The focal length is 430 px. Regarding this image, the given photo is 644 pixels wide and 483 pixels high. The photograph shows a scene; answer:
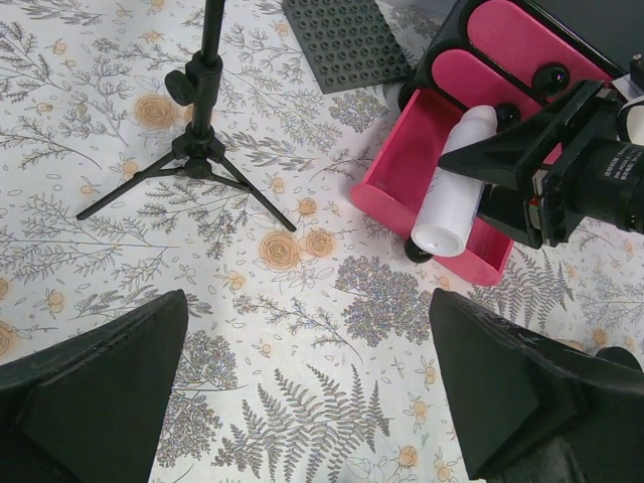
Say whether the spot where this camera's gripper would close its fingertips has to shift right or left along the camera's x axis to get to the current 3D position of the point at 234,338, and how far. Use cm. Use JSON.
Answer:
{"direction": "left", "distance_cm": 7.1}

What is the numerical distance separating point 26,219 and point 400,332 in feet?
1.141

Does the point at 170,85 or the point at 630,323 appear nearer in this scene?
the point at 170,85

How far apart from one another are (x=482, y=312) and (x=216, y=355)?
11.46 inches

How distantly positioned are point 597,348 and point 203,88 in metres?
0.504

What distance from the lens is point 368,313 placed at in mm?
422

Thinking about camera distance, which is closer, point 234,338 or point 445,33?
point 234,338

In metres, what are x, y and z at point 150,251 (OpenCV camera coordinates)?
(-0.150, 0.008, 0.375)

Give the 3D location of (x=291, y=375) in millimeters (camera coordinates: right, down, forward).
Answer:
(-27, 118, 379)

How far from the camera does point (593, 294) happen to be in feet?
1.722

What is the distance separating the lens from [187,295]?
14.69 inches

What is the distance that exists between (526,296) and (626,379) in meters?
0.457

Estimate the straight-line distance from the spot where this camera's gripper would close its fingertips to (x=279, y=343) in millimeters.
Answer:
248

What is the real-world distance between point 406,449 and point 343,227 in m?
0.216

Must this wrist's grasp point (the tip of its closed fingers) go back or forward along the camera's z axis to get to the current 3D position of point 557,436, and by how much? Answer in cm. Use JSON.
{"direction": "back", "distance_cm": 7.6}

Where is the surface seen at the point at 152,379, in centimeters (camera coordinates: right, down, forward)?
(-4.6, 3.7, 11.5)

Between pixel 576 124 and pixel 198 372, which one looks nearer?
pixel 576 124

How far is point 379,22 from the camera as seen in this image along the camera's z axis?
0.554 m

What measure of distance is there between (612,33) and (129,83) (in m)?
0.447

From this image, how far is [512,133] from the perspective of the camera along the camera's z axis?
337 mm

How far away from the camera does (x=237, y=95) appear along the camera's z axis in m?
0.456

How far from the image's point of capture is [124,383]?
0.098 metres

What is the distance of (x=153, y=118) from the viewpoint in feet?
1.370

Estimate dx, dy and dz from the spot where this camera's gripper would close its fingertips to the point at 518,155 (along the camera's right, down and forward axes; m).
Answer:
(0.150, -0.084, 0.173)

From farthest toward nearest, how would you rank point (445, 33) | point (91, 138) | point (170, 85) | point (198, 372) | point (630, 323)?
point (630, 323), point (445, 33), point (91, 138), point (198, 372), point (170, 85)

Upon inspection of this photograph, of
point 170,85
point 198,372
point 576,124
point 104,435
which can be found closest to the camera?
point 104,435

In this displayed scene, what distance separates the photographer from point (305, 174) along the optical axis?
45.1 cm
